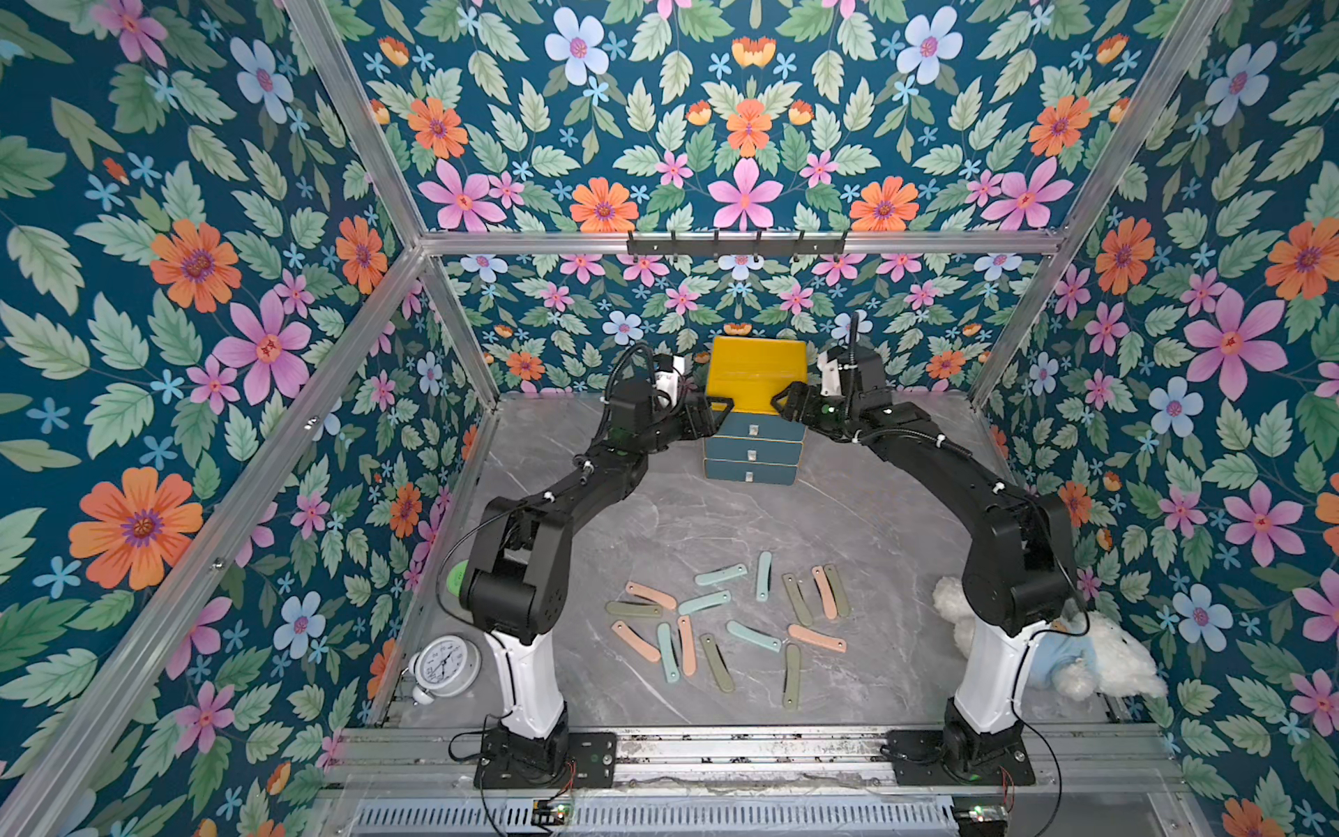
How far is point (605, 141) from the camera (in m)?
0.820
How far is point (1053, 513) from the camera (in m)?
0.517
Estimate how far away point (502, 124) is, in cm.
80.5
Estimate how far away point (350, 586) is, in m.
0.811
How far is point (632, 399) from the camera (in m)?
0.727
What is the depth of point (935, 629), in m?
0.883
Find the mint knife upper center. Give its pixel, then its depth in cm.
(740, 570), 93.8 cm
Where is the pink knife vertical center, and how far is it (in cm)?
(684, 621), 88.0 cm
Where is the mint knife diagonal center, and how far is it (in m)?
(734, 626), 0.878 m
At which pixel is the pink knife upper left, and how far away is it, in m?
(643, 591), 0.913 m
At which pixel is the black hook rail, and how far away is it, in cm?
(675, 248), 93.6 cm
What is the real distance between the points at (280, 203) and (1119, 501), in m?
1.333
